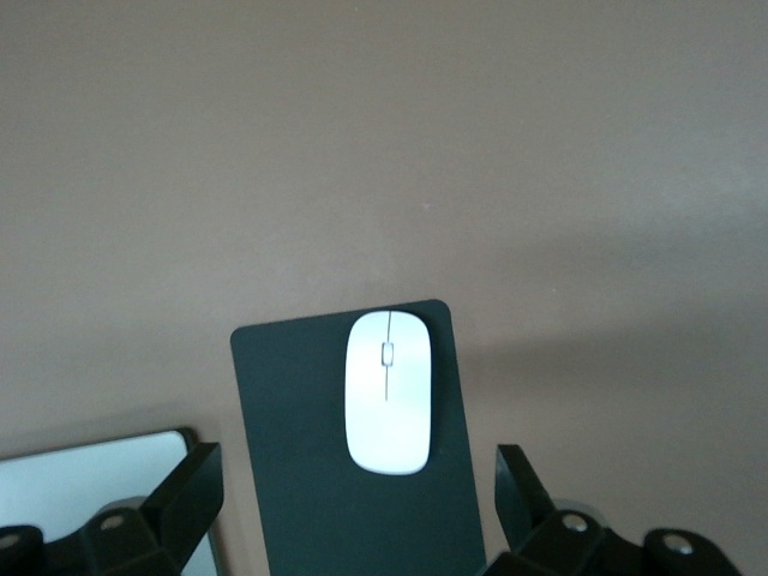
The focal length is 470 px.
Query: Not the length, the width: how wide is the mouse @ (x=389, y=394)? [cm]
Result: 5.6 cm.
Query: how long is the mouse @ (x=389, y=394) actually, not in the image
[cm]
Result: 11.3 cm.
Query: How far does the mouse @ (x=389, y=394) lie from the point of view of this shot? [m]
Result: 0.302 m.
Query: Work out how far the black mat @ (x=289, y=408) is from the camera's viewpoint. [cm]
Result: 33.8 cm.
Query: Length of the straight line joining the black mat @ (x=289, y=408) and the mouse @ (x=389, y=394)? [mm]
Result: 83 mm.
